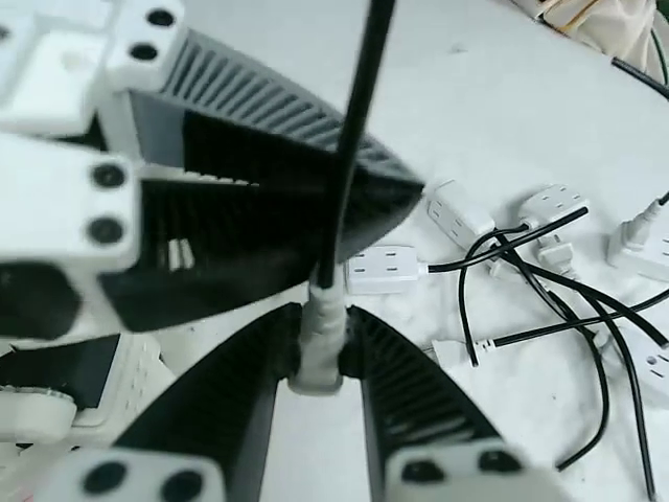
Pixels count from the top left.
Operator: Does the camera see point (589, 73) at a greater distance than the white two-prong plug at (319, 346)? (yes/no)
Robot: yes
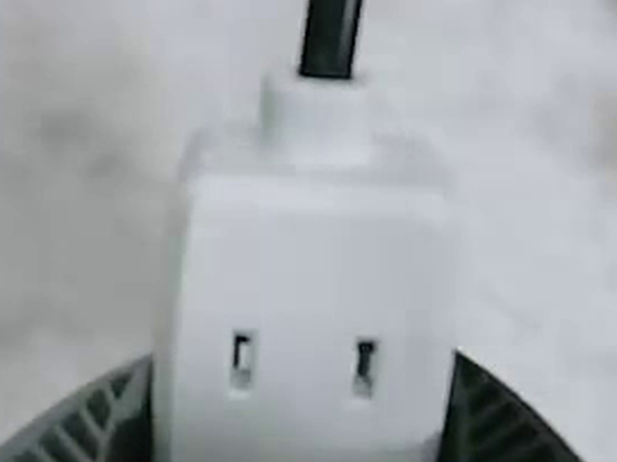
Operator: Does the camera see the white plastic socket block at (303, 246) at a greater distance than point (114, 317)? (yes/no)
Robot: no
